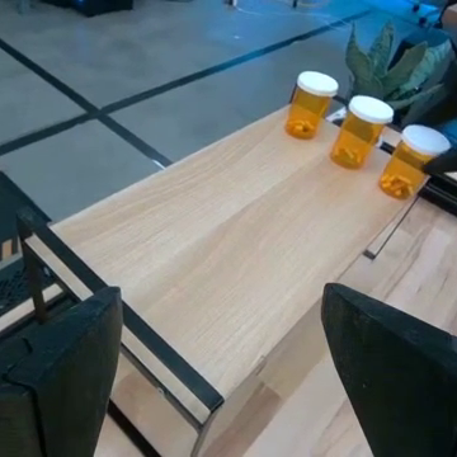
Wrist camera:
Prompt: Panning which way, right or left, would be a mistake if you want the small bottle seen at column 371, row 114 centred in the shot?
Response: left

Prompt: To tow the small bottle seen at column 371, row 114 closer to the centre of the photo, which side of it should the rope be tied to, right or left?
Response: left

